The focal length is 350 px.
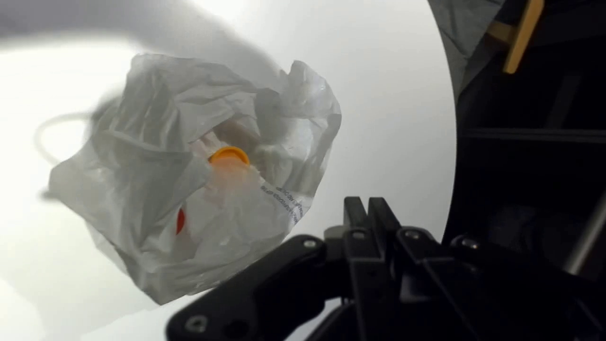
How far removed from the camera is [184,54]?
461mm

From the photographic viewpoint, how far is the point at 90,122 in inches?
16.33

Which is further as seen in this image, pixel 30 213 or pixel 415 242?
pixel 30 213

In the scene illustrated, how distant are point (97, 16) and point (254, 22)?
20.0 centimetres

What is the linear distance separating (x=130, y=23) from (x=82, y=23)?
5.1 cm

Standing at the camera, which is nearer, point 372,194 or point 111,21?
point 111,21

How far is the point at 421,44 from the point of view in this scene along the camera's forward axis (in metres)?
0.70

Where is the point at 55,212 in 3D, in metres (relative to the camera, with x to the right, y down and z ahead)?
(-0.294, 0.048, 0.411)

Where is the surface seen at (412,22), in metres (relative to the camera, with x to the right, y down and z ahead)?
(0.212, -0.292, 0.675)

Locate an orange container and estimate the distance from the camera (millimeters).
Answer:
[230, 153], 437 millimeters

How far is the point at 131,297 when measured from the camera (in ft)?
1.55

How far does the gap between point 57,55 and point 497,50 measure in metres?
1.63

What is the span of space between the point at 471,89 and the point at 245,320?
1.65 metres

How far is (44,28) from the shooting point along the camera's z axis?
37.9cm

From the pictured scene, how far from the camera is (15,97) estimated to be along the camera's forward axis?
0.38 meters

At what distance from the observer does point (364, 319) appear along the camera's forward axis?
7.8cm

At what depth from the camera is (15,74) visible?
0.37 m

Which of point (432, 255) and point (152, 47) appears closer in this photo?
point (432, 255)
